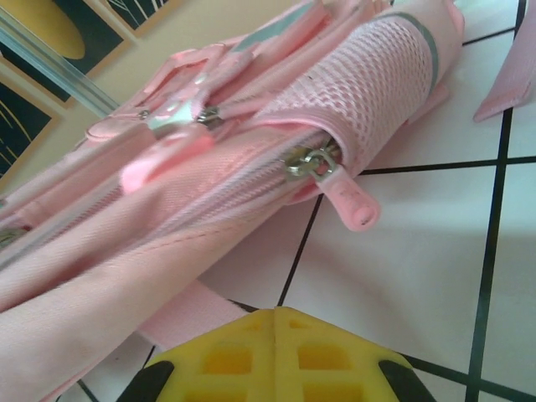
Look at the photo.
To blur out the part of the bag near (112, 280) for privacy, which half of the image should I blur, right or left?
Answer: left
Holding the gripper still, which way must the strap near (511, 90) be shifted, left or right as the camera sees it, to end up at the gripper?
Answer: left
